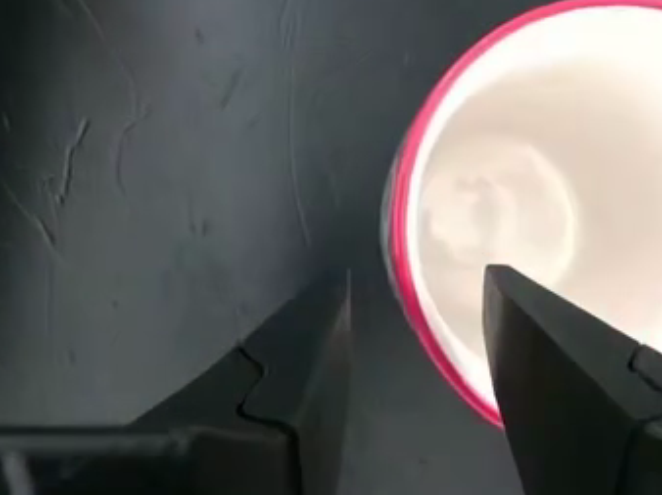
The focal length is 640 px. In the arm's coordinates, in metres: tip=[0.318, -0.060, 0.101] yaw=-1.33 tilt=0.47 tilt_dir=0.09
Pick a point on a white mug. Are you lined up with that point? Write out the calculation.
White mug: at (619, 202)
Going straight down, the gripper lands at: (420, 299)
Gap right in the picture ≈ 0.061 m
Gap up in the picture ≈ 0.022 m
Picture right, in the arm's axes = (cos(yaw), sin(yaw)) = (cos(-1.33), sin(-1.33)) = (0.238, -0.971)
Picture up, in the arm's axes = (-sin(yaw), cos(yaw)) = (0.971, 0.238)
Move = gap right × picture right + gap up × picture up = 0.061 × (0.238, -0.971) + 0.022 × (0.971, 0.238) = (0.036, -0.054) m
Goal = tip + move = (0.318, -0.060) + (0.036, -0.054) = (0.354, -0.114) m
Length of the move = √(0.036² + (-0.054)²) = 0.065 m
Lined up (within 0.02 m)? 0.065 ≥ 0.02, so no
